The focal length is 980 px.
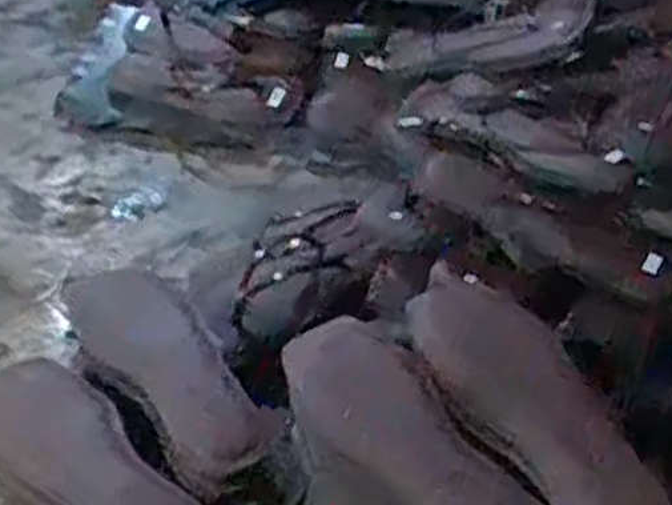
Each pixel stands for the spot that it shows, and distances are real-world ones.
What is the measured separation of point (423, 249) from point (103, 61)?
1.742 ft

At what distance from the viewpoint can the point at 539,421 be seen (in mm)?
732

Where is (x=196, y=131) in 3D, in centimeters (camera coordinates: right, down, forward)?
(-16.9, -14.7, 121.3)

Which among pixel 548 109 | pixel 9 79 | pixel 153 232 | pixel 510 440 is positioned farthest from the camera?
pixel 9 79

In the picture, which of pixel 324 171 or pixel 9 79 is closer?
pixel 324 171

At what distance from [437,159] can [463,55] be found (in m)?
0.230

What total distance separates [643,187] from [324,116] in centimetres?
47.4

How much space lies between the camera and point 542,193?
885 millimetres

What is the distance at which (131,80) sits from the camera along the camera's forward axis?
3.962 ft

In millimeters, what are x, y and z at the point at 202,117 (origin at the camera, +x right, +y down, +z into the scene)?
(-160, -162, 1206)

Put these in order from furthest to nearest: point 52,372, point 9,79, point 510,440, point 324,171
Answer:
point 9,79, point 324,171, point 52,372, point 510,440

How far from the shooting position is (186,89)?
120.1 cm

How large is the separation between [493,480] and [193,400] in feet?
0.774

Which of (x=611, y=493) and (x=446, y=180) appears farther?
(x=446, y=180)

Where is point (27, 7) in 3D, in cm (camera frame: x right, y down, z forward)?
(-45.7, -36.4, 150.7)

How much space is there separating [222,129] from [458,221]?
406 mm

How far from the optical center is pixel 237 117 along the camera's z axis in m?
1.208

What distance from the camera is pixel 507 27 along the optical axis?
106.3 centimetres

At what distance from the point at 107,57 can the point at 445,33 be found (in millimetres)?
417

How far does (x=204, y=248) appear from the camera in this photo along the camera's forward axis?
3.390 feet

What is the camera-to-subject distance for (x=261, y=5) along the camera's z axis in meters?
1.319

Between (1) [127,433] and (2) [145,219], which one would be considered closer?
(1) [127,433]

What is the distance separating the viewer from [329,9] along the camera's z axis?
127.6cm
